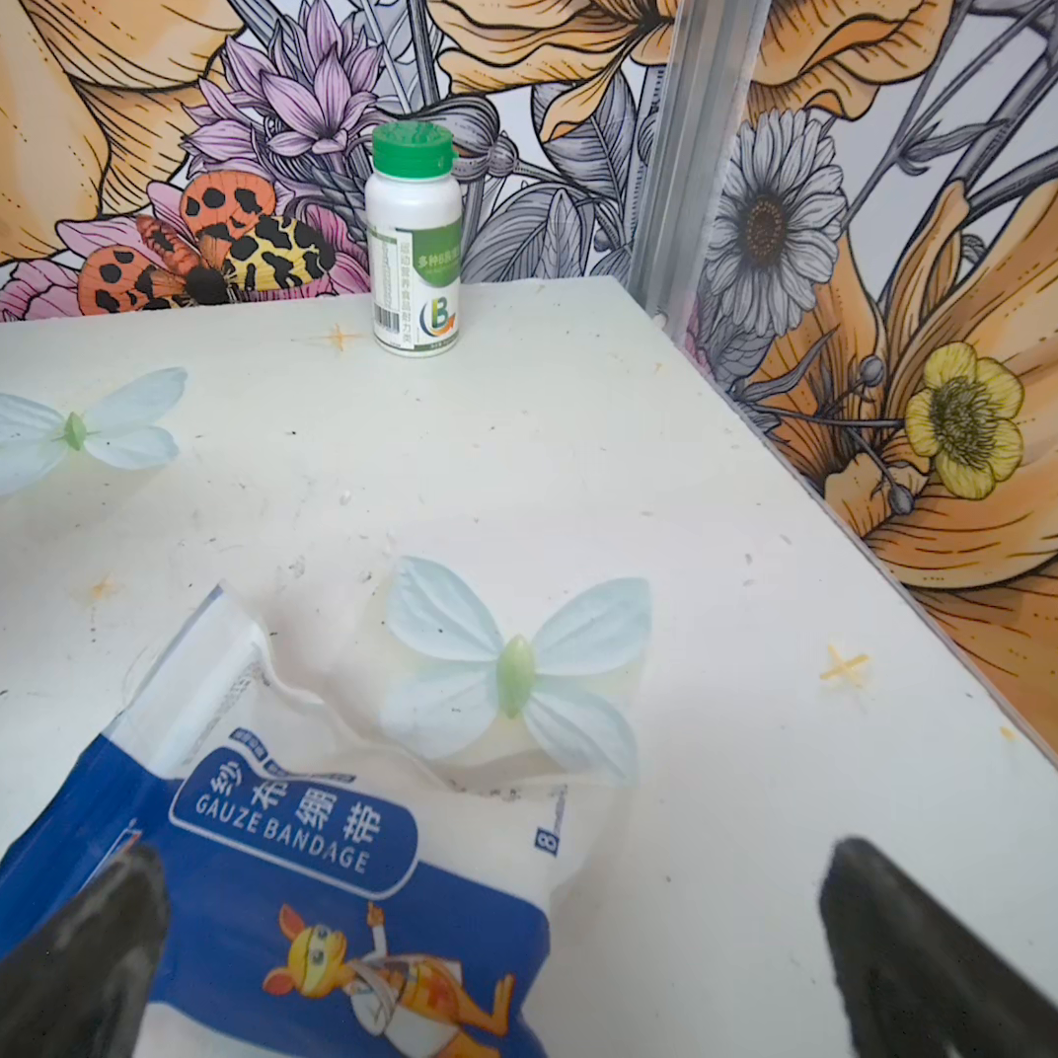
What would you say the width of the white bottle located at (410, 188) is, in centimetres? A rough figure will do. Roughly 5 centimetres
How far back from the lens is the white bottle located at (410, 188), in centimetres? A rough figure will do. Roughly 33 centimetres
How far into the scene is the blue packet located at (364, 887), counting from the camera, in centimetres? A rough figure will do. Roughly 15 centimetres
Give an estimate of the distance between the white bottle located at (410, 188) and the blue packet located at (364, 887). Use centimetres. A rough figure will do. Roughly 29 centimetres
